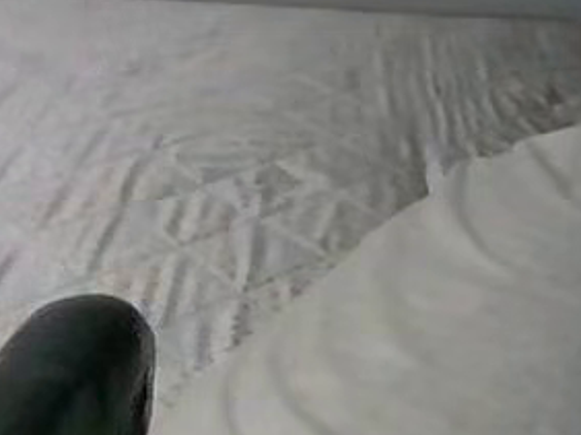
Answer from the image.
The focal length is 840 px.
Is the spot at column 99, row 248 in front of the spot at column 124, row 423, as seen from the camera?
nope
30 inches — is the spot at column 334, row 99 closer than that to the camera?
nope
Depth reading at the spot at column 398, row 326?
Approximately 17.4 inches.
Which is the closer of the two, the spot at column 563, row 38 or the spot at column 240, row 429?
It looks like the spot at column 240, row 429 is nearer.
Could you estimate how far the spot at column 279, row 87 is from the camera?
Roughly 42.9 inches.
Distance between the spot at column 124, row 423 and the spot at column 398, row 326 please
Best guess: 14.2 inches.
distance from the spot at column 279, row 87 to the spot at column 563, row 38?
approx 18.0 inches
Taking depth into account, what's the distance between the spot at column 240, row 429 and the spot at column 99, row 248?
Somewhere around 16.2 inches.
